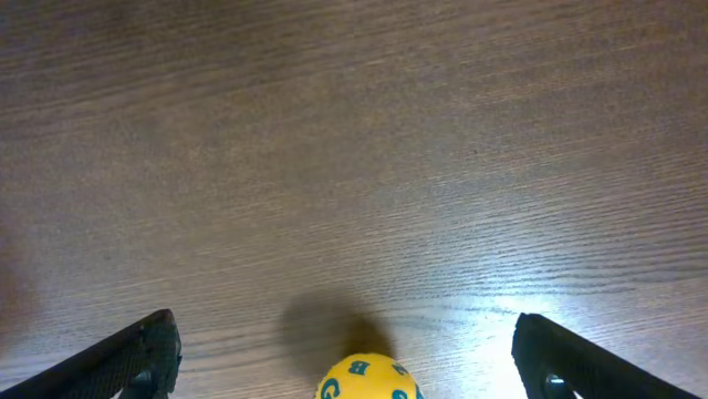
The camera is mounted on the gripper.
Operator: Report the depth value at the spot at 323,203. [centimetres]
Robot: Approximately 21.8 centimetres.
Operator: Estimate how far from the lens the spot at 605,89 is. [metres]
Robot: I'd estimate 0.207 metres.
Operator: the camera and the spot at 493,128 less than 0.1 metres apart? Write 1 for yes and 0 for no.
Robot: 0
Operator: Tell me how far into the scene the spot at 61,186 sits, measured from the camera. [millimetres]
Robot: Around 215 millimetres.
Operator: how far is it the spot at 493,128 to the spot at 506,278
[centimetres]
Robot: Just about 9.5 centimetres.
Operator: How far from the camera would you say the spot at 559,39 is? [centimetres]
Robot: 20.2 centimetres from the camera.
